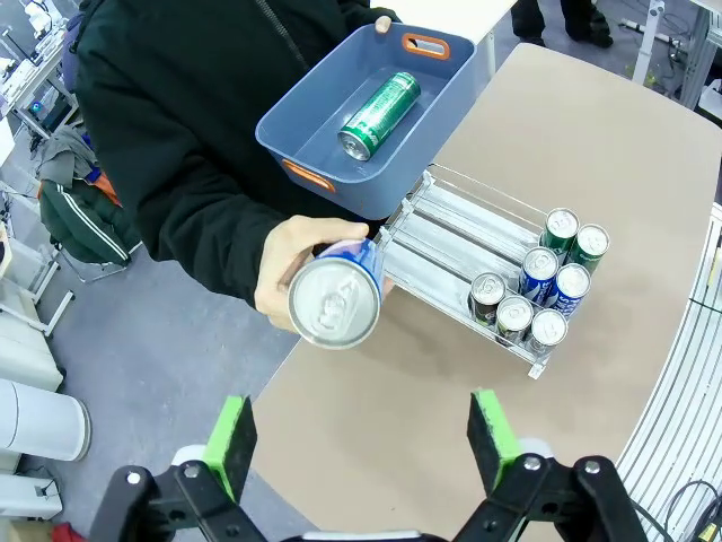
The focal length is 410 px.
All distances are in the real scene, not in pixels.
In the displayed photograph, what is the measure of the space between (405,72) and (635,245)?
52.3 cm

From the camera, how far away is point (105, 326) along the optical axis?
2.07 m

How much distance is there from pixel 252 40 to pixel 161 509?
0.60m

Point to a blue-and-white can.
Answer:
(332,304)

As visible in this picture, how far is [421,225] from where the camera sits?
774 mm

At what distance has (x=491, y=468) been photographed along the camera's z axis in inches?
4.26

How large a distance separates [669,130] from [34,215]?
14.415ft

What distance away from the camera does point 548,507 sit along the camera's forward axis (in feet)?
0.29

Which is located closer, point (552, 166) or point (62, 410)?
point (552, 166)

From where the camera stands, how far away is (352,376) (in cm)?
69.9

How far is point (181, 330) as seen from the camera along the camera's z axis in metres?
1.91

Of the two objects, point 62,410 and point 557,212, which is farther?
point 62,410

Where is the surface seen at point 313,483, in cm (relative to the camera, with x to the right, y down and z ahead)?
(-8.7, 36.9, 64.2)

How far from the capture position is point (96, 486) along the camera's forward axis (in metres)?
1.67

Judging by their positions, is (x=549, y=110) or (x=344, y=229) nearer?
(x=344, y=229)

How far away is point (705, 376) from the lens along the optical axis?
0.61 metres

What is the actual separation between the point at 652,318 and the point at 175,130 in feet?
2.73

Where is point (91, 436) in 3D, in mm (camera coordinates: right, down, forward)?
(-1534, 923, 1802)
